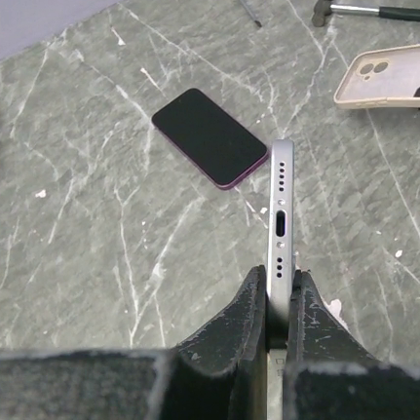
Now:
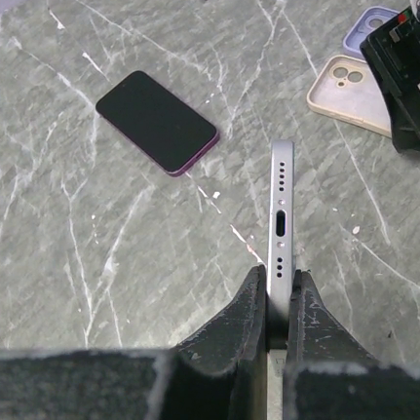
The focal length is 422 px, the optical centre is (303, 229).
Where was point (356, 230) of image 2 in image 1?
[398, 254]
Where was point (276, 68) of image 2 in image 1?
[325, 95]
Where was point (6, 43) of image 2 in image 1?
[69, 55]
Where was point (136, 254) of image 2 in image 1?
[184, 262]
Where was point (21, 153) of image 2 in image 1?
[78, 158]
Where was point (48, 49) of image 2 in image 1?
[108, 62]
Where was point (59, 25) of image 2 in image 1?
[120, 42]
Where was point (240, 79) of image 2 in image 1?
[290, 102]
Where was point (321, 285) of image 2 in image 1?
[362, 304]
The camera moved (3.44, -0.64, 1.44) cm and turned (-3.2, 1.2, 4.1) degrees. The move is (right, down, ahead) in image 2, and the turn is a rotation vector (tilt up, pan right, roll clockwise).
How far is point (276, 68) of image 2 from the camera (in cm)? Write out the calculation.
In image 1: (325, 95)
Lens distortion: small
With the camera's turn undone = (325, 95) rotated by (3.2, -1.2, -4.1) degrees = (306, 68)
Parallax in x = 306 - 276 = 30 px
Pixels from centre = 306 - 303 = 3 px
Depth = (focal length * move right - pixels from centre * move ahead) / parallax = (422 * 3.44 - 3 * 1.44) / 30 = (1451.68 - 4.32) / 30 = 1447.36 / 30 = 48.2 cm
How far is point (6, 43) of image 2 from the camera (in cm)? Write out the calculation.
In image 1: (69, 55)
Lens distortion: too large to triangulate
Depth by eye ~ 54.7 cm
